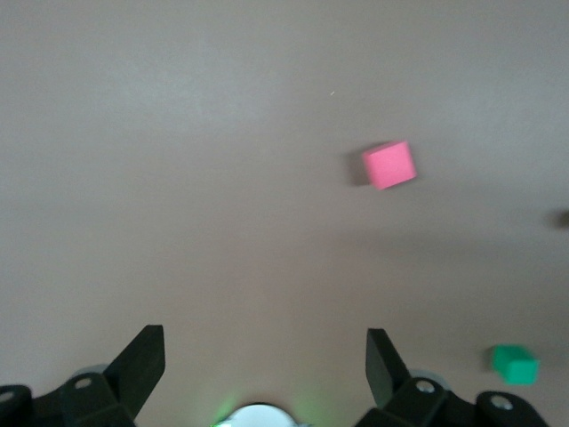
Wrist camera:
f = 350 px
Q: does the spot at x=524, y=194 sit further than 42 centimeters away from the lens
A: Yes.
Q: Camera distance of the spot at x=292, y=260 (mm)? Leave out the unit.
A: 648
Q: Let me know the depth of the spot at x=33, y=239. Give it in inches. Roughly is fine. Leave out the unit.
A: 26
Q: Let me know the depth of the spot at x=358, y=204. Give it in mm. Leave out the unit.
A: 618
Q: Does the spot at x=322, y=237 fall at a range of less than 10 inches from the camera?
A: No.
